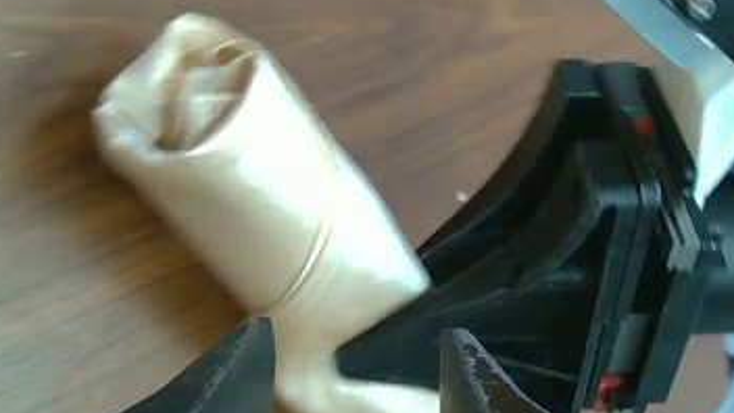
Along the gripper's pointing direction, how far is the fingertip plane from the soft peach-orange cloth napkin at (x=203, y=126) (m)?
The soft peach-orange cloth napkin at (x=203, y=126) is 0.086 m ahead.
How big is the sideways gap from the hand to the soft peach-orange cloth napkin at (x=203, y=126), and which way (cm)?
Roughly 4.5 cm to the left.
